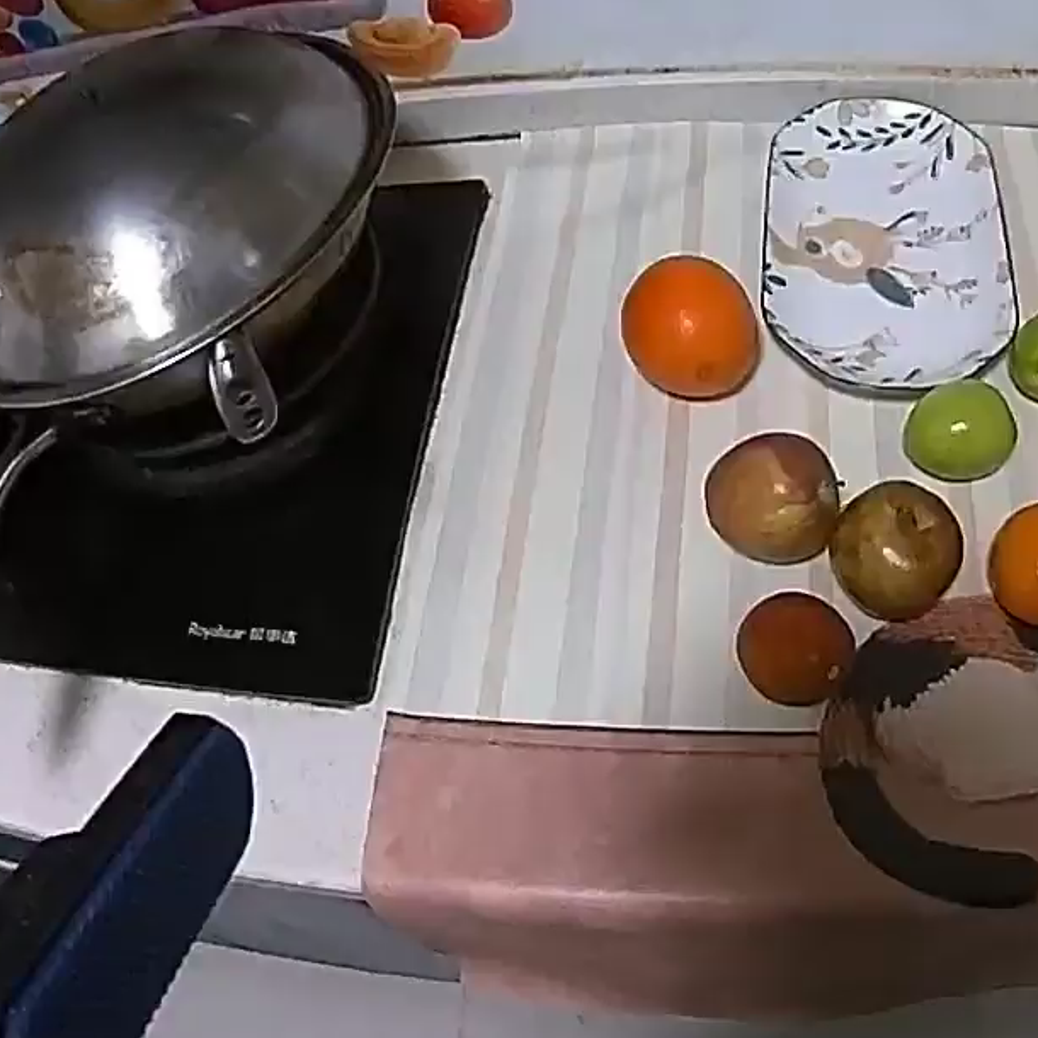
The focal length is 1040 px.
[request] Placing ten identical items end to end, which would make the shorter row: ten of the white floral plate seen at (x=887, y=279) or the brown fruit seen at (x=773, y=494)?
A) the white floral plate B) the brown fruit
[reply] B
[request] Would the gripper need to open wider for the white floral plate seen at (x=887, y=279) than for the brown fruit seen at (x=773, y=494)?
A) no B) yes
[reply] B
